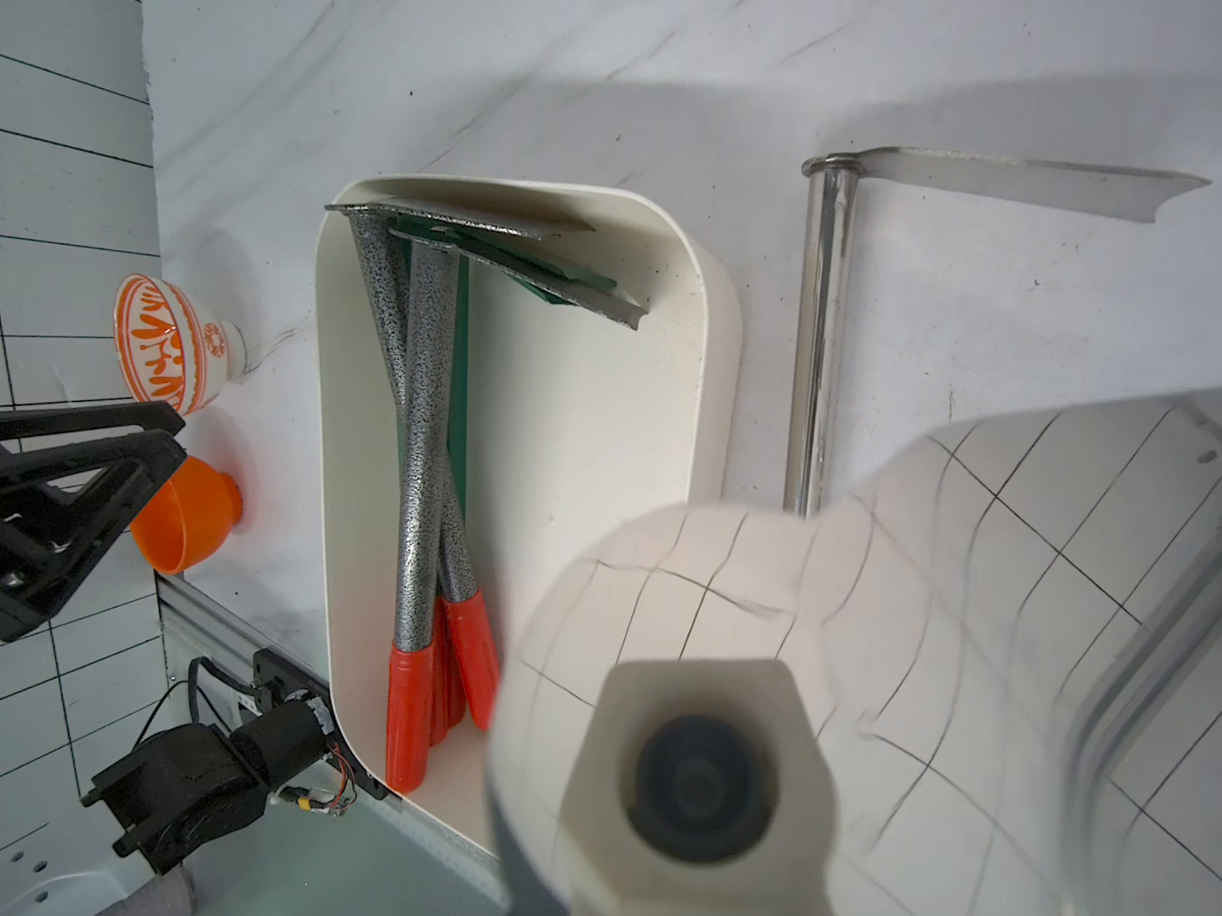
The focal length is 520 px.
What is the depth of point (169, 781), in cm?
38.5
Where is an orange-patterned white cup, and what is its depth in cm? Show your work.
Pixel: (180, 353)
Edge pixels: (114, 313), (221, 387)
Apparent size = √((221 - 114)² + (387 - 313)²) = 130 px
Physical size ≈ 11.0 cm
Distance from the camera = focal length · physical size / apparent size = 520 · 11.0 / 130 = 44.0 cm
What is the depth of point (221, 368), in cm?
44.4
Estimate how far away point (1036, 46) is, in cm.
21.9
